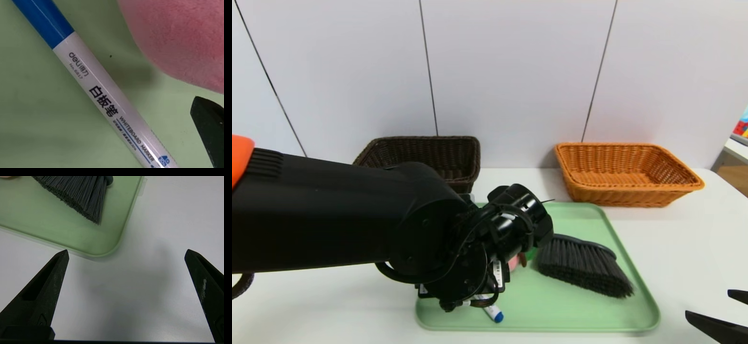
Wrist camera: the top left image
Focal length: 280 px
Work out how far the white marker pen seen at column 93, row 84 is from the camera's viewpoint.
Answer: 0.145 m
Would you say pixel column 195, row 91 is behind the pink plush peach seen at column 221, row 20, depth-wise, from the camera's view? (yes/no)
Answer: yes
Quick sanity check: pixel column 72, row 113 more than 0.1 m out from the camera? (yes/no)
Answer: yes
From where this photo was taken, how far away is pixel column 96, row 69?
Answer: 0.145 m
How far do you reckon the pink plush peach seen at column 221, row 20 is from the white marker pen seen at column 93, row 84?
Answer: 0.070 m
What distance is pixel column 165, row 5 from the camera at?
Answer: 0.098 m
